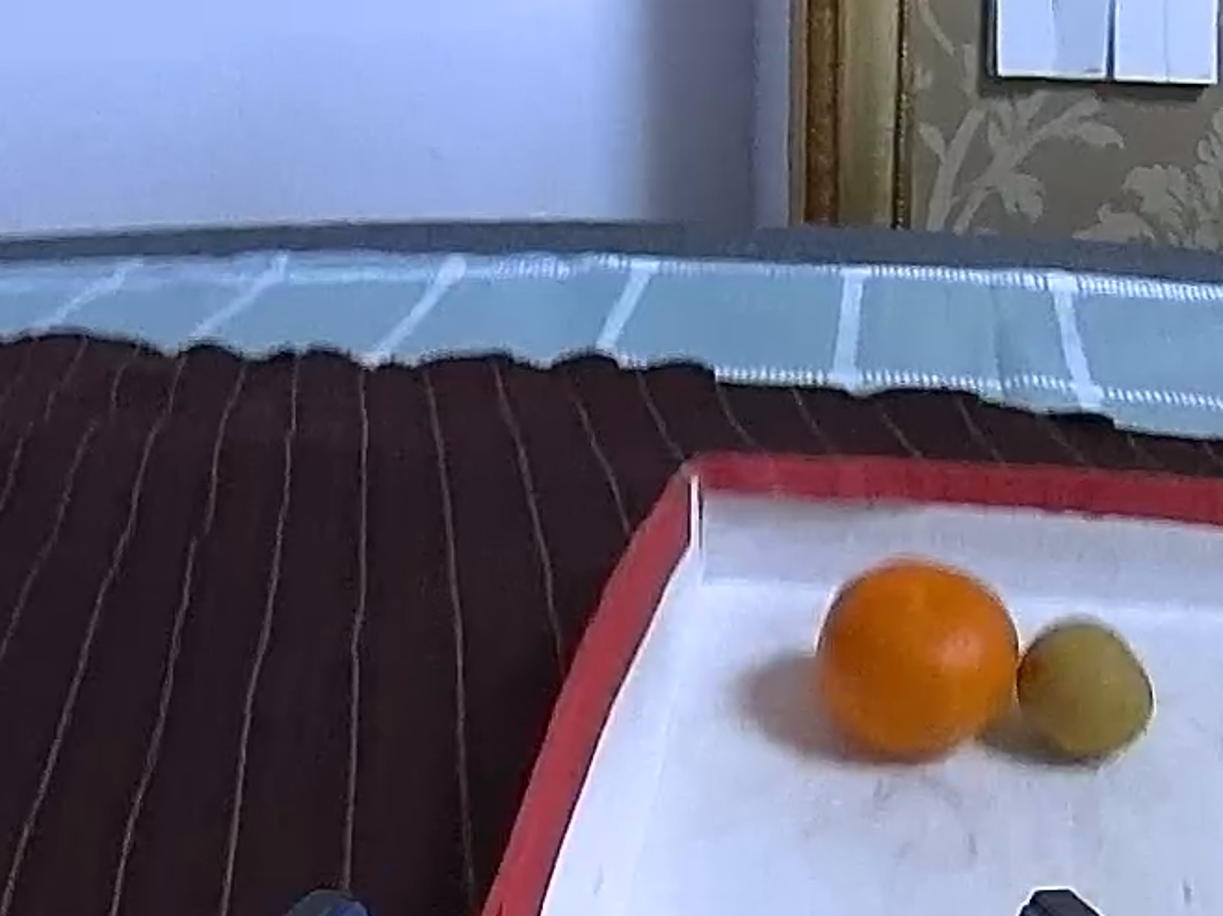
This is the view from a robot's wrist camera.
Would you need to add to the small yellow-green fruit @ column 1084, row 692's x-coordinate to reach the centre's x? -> no
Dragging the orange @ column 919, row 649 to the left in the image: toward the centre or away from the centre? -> toward the centre
